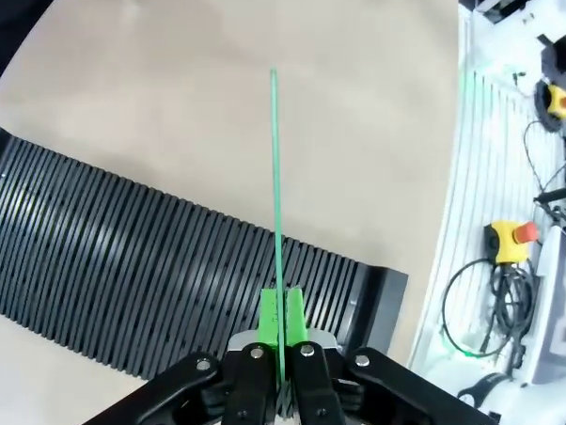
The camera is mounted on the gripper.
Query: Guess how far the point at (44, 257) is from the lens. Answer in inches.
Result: about 10.7 in
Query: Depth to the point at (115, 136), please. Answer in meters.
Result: about 0.326 m
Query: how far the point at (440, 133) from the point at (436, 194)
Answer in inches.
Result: about 3.6 in
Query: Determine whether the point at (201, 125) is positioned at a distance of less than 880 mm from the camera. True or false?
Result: true
